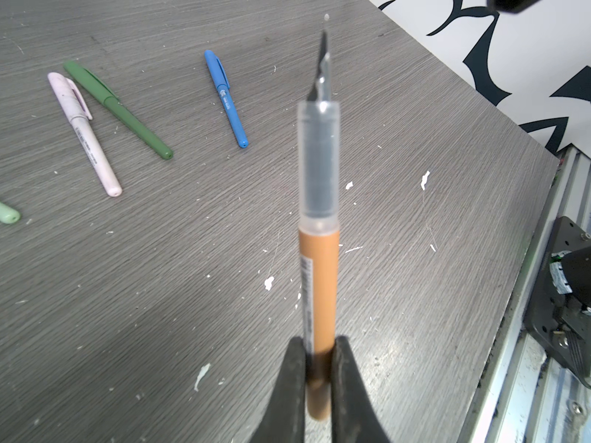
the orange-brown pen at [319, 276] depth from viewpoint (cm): 7.7
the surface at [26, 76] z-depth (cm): 25.5
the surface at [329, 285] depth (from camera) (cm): 7.9
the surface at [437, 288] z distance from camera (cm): 24.8
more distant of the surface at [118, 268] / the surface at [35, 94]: surface at [35, 94]
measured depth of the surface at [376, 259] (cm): 24.9
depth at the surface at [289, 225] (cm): 24.5
